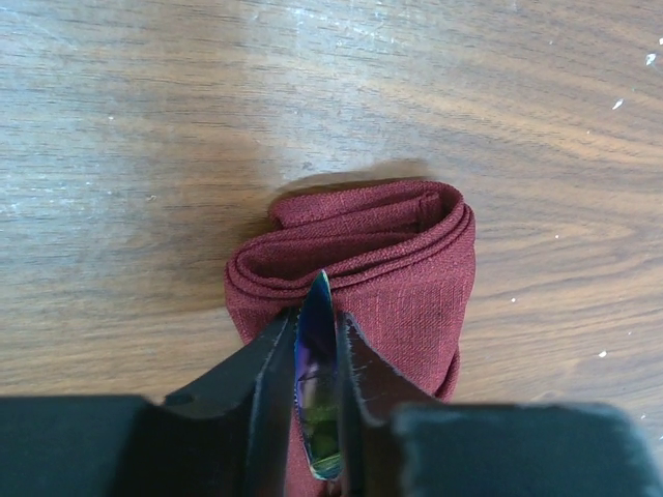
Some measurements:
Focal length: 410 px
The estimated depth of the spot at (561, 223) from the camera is 19.0 centimetres.
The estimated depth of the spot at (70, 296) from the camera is 13.6 centimetres.
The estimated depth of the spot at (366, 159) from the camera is 14.4 centimetres.
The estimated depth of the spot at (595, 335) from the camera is 24.5 centimetres.
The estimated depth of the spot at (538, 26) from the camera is 14.0 centimetres.
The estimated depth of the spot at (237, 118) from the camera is 12.5 centimetres.
